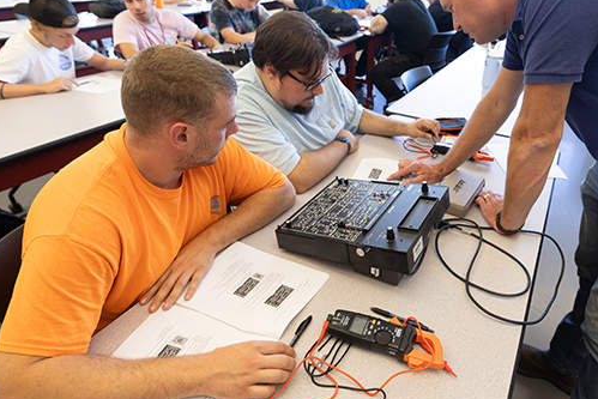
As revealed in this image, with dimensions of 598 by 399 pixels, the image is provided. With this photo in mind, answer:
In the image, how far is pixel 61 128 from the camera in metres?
2.07

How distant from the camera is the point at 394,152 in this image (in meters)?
1.59

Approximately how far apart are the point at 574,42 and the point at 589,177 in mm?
650

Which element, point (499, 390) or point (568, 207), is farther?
point (568, 207)

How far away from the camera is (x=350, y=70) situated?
13.1 feet

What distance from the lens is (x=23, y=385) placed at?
759mm

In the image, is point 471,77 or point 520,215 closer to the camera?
point 520,215

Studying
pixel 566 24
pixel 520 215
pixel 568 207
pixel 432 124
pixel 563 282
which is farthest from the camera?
pixel 568 207

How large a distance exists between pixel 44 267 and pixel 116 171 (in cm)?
23

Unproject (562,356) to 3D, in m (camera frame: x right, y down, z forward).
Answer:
(1.01, 0.60, 1.38)

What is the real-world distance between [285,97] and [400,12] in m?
2.69

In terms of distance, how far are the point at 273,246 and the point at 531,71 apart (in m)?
0.79

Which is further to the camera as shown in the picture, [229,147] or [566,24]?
[229,147]

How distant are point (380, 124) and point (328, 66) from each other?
0.40 meters

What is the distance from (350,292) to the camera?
94cm

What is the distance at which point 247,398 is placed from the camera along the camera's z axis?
0.74 metres

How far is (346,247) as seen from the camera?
95 centimetres

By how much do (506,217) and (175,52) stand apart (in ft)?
3.04

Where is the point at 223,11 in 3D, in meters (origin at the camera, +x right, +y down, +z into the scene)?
(-0.71, -1.88, 4.02)

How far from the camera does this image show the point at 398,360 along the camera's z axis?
2.57ft

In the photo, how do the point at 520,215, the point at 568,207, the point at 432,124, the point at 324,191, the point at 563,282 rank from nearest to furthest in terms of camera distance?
the point at 520,215
the point at 324,191
the point at 432,124
the point at 563,282
the point at 568,207

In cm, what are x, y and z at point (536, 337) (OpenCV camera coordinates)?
(106, 61, 161)

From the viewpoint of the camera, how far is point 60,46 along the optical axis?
2536 millimetres
